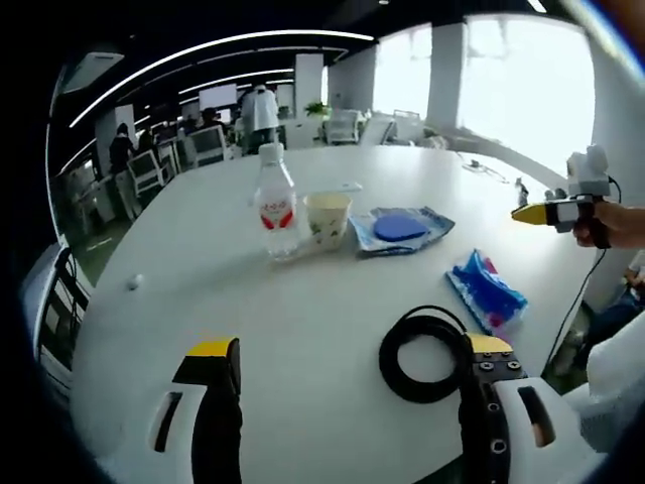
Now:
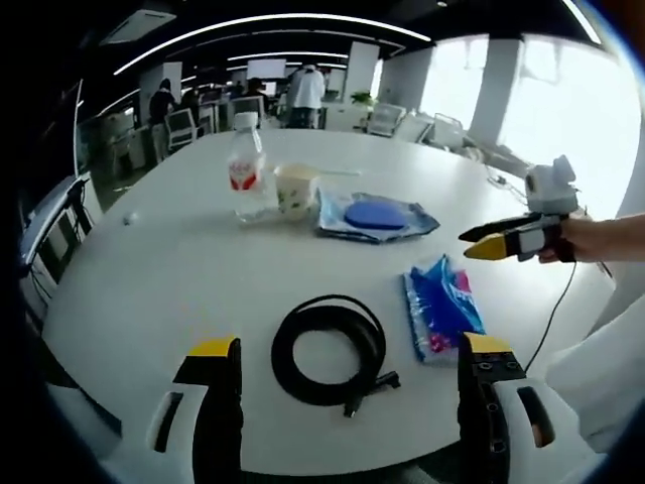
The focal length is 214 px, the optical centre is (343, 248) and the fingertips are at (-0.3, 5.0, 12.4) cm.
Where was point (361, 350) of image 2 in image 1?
[451, 346]
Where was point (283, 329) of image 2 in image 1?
[385, 344]
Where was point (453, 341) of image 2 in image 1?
[504, 315]
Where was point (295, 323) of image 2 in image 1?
[395, 337]
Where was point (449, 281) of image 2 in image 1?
[485, 269]
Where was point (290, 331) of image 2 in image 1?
[392, 344]
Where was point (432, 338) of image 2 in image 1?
[489, 316]
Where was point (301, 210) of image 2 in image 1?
[339, 237]
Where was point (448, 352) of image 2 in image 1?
[506, 324]
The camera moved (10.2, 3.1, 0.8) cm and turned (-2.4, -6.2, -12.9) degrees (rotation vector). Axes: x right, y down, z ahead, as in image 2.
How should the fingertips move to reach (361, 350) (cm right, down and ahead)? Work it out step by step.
Same point in image 1: (451, 346)
Lens distortion: too large to triangulate
Estimated depth ≈ 19.2 cm
Right of the camera ≈ 1.8 cm
Down from the camera ≈ 9.9 cm
Offset = (right, down, depth) - fingertips = (1.8, 9.9, 19.2) - (-0.3, 5.0, 12.4) = (2.1, 4.9, 6.8) cm
Between the fingers? no
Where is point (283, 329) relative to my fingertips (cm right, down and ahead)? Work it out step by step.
Same point in image 1: (385, 344)
Lens distortion: small
With the camera's turn undone = (385, 344) rotated by (2.4, 6.2, 12.9) degrees = (387, 345)
Shift in x = 387 - 283 = 104 px
Pixels from centre = 387 - 343 = 44 px
Depth = (focal length · move right - pixels from centre · move ahead) / shift = (214 · 10.2 - 44 · 0.8) / 104 = (2182.8 - 35.2) / 104 = 2147.6 / 104 = 20.6 cm
Right of the camera ≈ -6.2 cm
Down from the camera ≈ 8.4 cm
Offset = (right, down, depth) - fingertips = (-6.2, 8.4, 20.6) - (-0.3, 5.0, 12.4) = (-5.9, 3.4, 8.2) cm
Between the fingers? no
